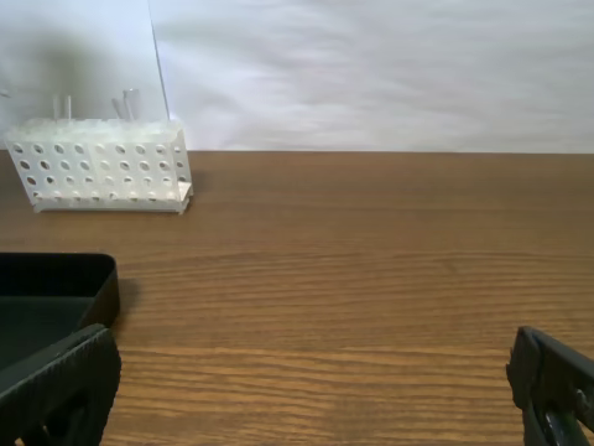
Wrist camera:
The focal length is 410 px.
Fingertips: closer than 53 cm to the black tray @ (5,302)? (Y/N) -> Y
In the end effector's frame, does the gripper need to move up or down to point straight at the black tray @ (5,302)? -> down
